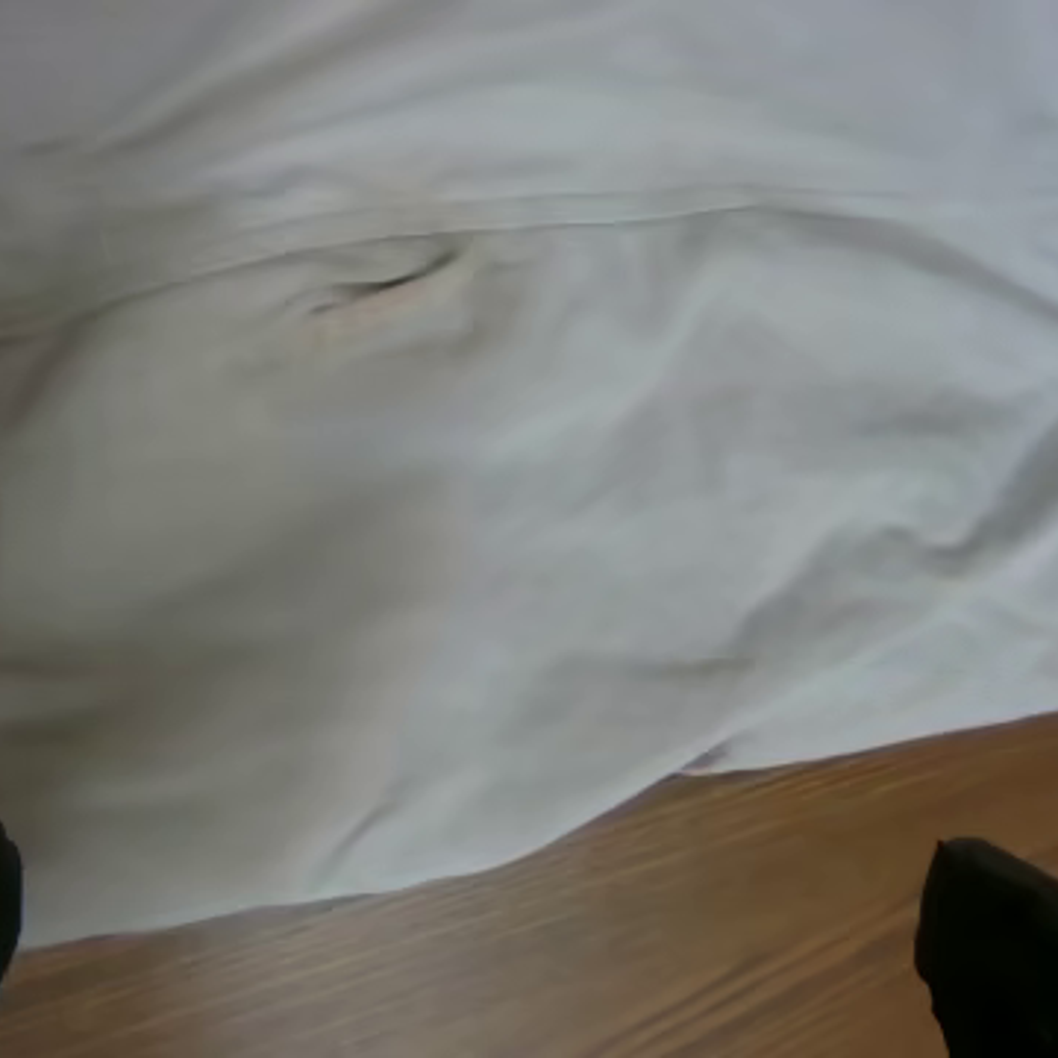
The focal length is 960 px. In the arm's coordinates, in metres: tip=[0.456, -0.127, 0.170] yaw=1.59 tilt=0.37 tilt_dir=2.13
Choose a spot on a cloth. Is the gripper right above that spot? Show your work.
Cloth: pixel (301, 430)
Going straight down, the gripper lands at: (269, 490)
Gap right in the picture ~ 0.009 m
Gap up in the picture ~ 0.016 m
Picture right, in the arm's axes = (cos(yaw), sin(yaw)) = (cos(1.59), sin(1.59)) = (-0.019, 1.000)
Picture up, in the arm's axes = (-sin(yaw), cos(yaw)) = (-1.000, -0.019)
Move = gap right * picture right + gap up * picture up = 0.009 * (-0.019, 1.000) + 0.016 * (-1.000, -0.019) = (-0.016, 0.009) m
Target = tip + move = (0.456, -0.127) + (-0.016, 0.009) = (0.440, -0.118) m
Length of the move = sqrt((-0.016)**2 + 0.009**2) = 0.018 m
Lined up (within 0.02 m)? 0.018 < 0.02, so yes
